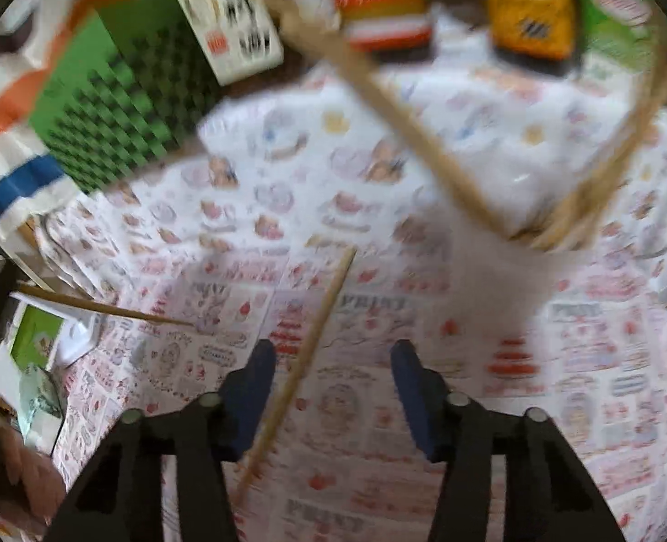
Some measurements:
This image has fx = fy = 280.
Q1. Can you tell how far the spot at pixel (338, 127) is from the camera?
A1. around 16.3 cm

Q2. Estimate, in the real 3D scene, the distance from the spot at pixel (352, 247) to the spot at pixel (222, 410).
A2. around 20.2 cm

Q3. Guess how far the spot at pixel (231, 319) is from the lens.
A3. around 24.3 cm

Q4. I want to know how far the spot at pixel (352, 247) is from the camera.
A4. around 25.7 cm

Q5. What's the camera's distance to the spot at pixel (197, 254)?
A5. around 31.2 cm

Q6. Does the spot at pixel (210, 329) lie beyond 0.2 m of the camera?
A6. yes

